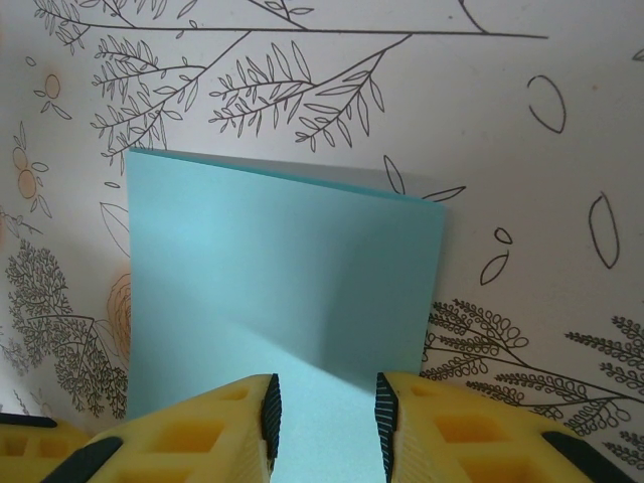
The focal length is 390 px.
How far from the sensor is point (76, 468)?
5.5 cm

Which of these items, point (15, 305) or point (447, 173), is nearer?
point (447, 173)

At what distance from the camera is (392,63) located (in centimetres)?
8.0

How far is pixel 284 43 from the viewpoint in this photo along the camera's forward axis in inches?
3.58

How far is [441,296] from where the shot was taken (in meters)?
0.08

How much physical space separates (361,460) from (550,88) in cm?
9.5

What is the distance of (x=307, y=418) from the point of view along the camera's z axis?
10.7cm

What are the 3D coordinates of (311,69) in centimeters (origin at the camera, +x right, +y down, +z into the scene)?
(-0.3, -3.9, 8.9)

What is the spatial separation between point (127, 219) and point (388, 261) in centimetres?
8.9

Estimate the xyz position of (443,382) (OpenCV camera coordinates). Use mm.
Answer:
(26, 32, 87)

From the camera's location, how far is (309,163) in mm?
93

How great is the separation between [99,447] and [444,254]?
0.230ft

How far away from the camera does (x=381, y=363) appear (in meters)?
0.09

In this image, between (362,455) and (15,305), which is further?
(15,305)

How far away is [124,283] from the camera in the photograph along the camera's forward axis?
134 millimetres

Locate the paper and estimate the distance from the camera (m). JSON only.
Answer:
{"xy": [282, 272], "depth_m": 0.101}

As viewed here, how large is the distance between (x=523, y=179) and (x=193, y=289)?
9.2 centimetres

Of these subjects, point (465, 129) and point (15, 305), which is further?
point (15, 305)
